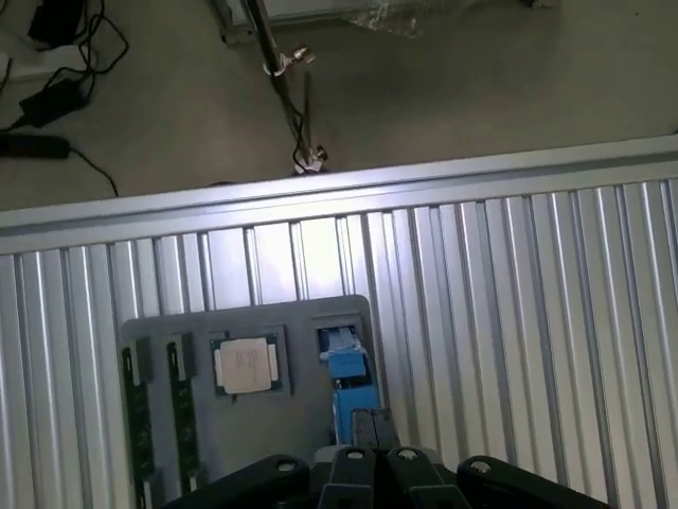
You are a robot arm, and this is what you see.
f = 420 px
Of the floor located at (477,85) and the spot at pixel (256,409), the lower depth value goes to the spot at pixel (256,409).
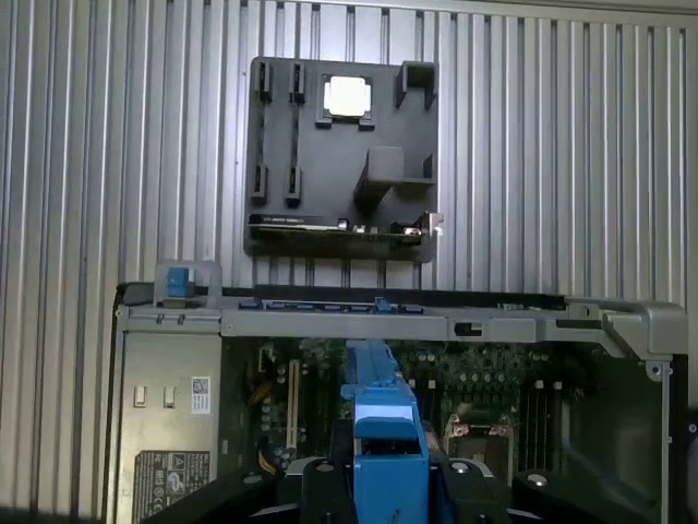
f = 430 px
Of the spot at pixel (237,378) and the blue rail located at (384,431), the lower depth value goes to the blue rail located at (384,431).
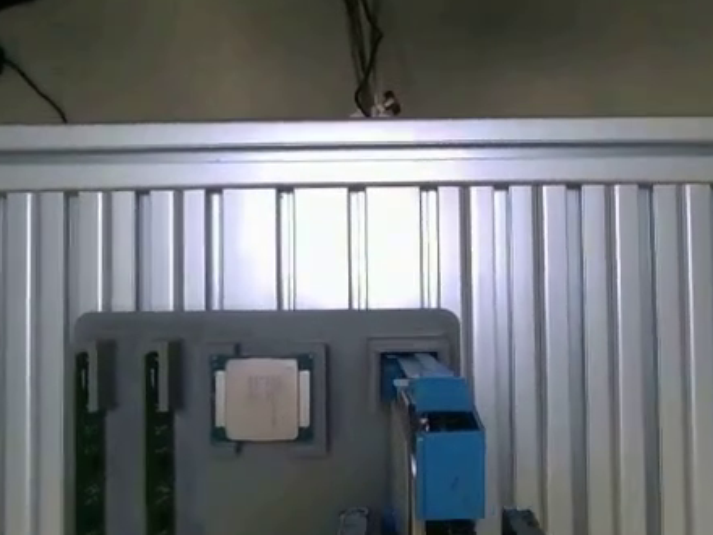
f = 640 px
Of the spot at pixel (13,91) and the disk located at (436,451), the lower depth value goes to the disk located at (436,451).
